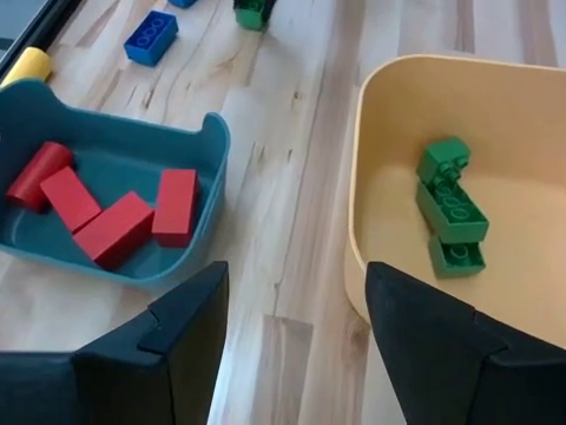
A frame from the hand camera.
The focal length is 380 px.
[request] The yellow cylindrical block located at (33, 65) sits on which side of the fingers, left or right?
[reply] Should be left.
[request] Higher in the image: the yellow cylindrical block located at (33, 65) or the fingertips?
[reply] The yellow cylindrical block located at (33, 65) is higher in the image.
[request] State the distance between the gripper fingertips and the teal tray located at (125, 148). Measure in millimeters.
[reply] The teal tray located at (125, 148) is 296 mm away.
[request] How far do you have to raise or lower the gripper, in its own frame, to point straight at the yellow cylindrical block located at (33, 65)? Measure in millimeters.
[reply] The TCP, moving up or down in gripper coordinates to center on the yellow cylindrical block located at (33, 65), needs to go 68 mm up.
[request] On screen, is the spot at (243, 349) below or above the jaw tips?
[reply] The spot at (243, 349) appears below the jaw tips in the photo.
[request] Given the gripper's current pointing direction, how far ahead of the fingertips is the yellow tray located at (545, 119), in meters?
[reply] 0.200 m more.
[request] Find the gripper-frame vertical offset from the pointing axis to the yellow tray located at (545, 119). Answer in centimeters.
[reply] The gripper's vertical error to the yellow tray located at (545, 119), expressed in its own frame, is 2.6 cm up.
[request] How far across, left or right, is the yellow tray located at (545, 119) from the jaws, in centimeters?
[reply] Looks like 20.3 cm to the right.
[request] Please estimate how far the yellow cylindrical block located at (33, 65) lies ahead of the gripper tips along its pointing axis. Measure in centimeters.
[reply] Looks like 33.3 cm.
